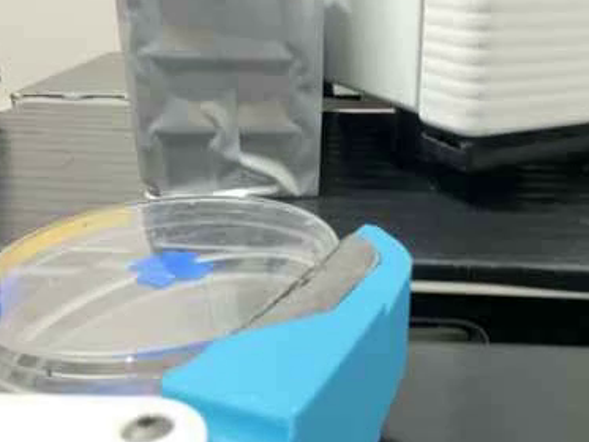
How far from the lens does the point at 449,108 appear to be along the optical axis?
0.998 feet

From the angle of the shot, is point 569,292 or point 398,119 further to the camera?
point 398,119

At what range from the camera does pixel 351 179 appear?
37.2 centimetres

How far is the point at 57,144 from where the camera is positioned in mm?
450

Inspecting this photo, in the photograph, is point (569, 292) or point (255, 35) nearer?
point (569, 292)

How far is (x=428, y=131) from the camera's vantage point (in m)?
0.335

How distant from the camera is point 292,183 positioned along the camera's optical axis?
0.347m

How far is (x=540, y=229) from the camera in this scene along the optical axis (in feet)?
0.986

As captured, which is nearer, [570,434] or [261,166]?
[570,434]

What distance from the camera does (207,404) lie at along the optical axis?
0.078 m

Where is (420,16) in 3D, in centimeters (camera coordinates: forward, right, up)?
(31.3, 5.9, 9.6)

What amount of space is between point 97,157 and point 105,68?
0.300 m

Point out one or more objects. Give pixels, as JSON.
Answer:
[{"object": "lid", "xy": [95, 291]}]

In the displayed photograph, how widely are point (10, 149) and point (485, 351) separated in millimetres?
338

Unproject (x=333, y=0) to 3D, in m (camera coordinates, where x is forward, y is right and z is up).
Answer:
(0.389, 0.022, 0.127)

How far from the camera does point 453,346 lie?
0.693ft

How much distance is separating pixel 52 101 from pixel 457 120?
391mm

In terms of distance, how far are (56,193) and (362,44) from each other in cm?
17.7
